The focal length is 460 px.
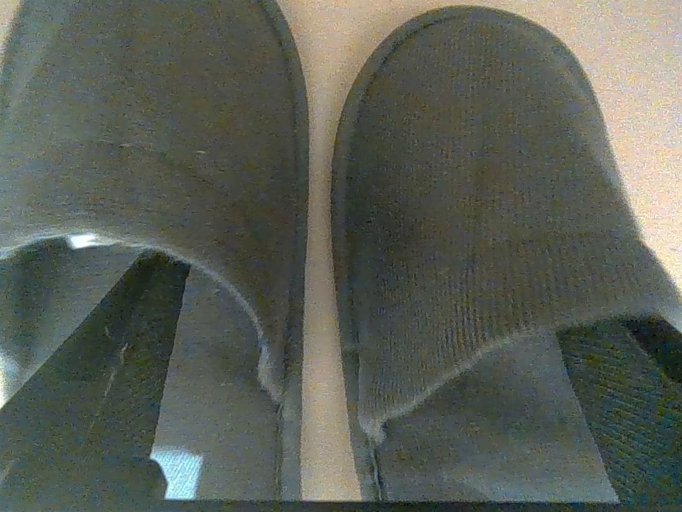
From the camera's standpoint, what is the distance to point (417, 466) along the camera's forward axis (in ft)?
0.426

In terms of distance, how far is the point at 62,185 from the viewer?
97 millimetres

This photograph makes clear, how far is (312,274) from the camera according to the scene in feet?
0.527

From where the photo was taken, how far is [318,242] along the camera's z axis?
163 millimetres

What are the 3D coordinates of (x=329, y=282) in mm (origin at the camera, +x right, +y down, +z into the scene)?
(-4, 9, 160)

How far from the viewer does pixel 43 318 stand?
12.5cm

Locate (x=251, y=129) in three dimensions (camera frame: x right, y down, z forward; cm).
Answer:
(-2.7, -3.9, 13.9)

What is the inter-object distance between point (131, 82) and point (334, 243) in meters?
0.079

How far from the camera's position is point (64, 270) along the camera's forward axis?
0.418 feet

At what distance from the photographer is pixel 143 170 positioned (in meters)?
0.104

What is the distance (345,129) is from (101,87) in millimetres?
82

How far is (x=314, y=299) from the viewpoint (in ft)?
0.520

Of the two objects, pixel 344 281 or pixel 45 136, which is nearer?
pixel 45 136

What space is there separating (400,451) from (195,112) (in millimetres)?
110

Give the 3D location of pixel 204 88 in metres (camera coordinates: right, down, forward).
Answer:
(-0.038, -0.047, 0.128)

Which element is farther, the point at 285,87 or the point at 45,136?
the point at 285,87

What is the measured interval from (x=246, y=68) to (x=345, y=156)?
4.4cm

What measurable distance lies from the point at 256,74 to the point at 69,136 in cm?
6.3

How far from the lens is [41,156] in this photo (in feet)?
0.335

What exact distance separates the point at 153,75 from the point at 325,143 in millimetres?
68
